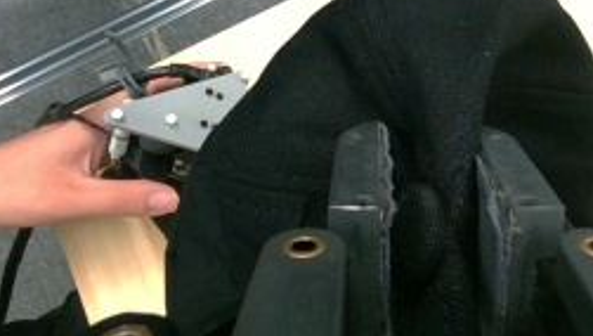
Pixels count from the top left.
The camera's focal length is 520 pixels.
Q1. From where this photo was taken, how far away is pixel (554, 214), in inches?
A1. 2.7 in

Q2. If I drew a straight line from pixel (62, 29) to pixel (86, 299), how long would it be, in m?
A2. 1.123 m

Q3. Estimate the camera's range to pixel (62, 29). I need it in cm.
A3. 135.8 cm

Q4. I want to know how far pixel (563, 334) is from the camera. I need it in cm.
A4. 6.1 cm

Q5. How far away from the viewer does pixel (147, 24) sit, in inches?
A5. 52.2 in

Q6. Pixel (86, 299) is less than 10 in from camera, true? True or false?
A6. False

